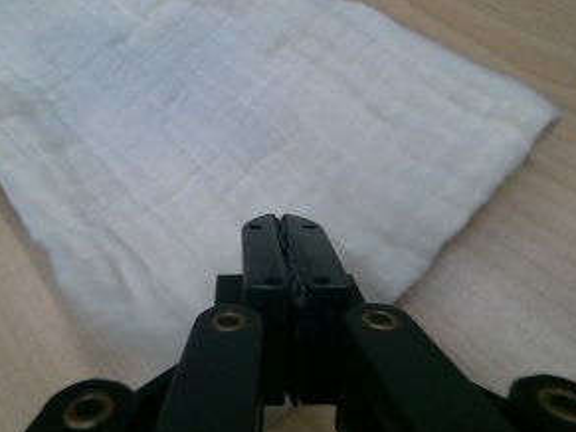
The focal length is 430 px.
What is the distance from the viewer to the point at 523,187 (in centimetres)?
13.5

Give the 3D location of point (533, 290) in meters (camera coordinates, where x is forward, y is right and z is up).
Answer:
(0.122, 0.065, -0.020)

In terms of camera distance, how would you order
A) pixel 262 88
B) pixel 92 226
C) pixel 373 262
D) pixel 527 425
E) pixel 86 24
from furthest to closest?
pixel 86 24 > pixel 262 88 > pixel 92 226 > pixel 373 262 > pixel 527 425

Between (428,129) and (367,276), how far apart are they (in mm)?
64

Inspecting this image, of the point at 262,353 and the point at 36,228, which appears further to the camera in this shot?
the point at 36,228

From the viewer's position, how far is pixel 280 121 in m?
0.152

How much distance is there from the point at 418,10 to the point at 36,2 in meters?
0.170

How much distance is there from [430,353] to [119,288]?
0.097 metres

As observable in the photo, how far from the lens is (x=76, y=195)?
0.473 ft

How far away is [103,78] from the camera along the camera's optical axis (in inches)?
6.61

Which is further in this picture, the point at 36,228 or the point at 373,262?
the point at 36,228

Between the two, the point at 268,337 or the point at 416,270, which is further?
the point at 416,270

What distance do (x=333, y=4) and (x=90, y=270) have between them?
0.452 feet

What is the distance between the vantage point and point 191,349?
0.061 m

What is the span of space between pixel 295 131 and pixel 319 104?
0.014 metres

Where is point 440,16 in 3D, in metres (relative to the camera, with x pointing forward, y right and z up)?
(0.168, 0.057, 0.075)

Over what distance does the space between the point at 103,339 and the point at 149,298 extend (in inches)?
0.70

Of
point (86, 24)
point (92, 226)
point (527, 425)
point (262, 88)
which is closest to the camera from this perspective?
point (527, 425)

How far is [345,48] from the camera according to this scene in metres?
0.165

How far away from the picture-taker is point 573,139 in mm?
141

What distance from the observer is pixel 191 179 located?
14.4cm

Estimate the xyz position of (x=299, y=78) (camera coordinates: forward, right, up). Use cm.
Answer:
(16.0, 0.4, 5.1)

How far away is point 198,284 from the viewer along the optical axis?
12.7 centimetres
